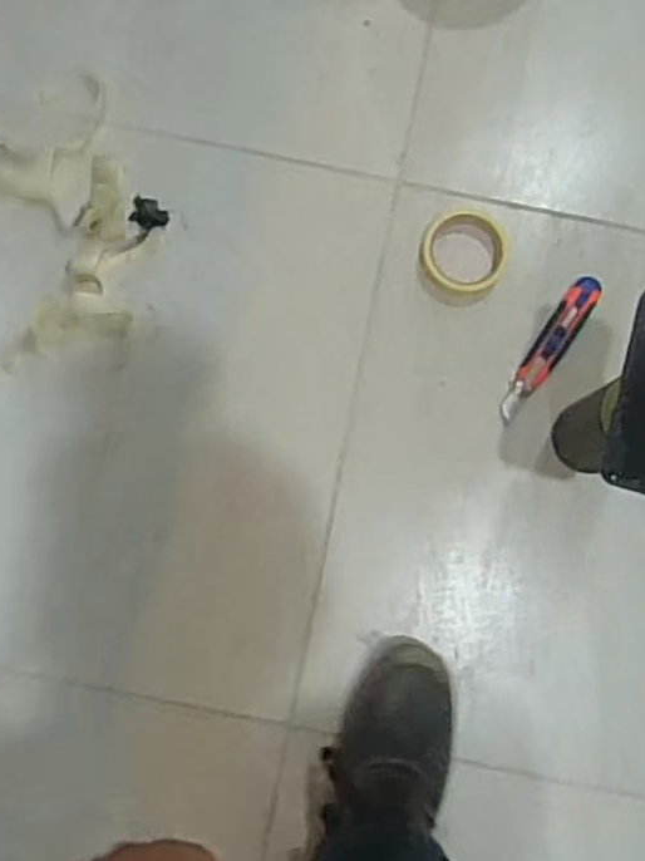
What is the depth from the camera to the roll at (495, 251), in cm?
98.5
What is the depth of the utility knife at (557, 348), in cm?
97.9
